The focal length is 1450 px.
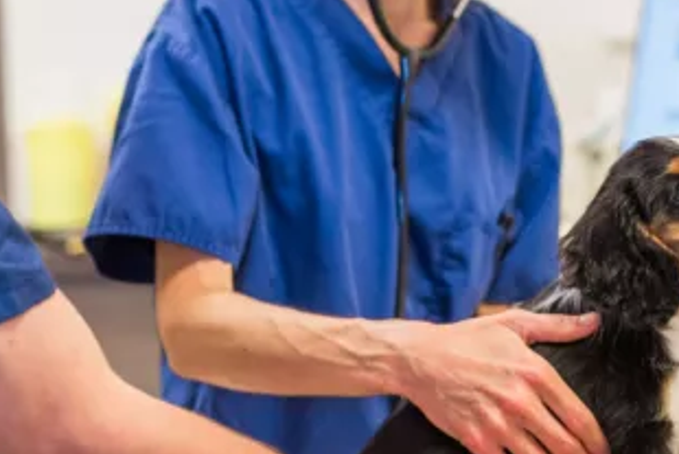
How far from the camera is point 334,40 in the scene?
1.36m

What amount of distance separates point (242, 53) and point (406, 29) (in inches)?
7.6

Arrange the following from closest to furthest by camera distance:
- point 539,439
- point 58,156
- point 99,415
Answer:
point 99,415 < point 539,439 < point 58,156

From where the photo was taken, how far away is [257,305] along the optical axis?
3.94 ft

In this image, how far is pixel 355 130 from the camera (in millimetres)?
1349

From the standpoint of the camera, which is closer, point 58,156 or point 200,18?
point 200,18

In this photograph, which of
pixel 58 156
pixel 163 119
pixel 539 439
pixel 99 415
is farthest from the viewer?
pixel 58 156

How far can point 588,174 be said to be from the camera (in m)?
2.84

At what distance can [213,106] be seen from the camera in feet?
4.12

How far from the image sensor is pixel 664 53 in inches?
99.1

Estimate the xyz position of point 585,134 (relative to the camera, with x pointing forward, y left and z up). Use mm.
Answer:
(2909, -500, 187)

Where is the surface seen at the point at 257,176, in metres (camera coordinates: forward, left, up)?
(1.28, 0.07, 0.04)

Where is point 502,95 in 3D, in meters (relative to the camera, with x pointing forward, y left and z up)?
(1.44, -0.16, 0.13)

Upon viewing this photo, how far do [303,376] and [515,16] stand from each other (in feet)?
7.78

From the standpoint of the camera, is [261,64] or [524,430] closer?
[524,430]

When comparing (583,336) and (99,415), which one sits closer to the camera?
(99,415)

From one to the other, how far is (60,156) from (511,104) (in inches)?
70.9

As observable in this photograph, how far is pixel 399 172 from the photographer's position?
135 cm

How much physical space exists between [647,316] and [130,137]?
49 centimetres

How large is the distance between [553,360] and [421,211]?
0.34 metres

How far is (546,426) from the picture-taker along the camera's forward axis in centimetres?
100

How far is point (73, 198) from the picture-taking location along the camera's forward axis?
122 inches

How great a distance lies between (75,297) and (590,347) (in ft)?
5.27
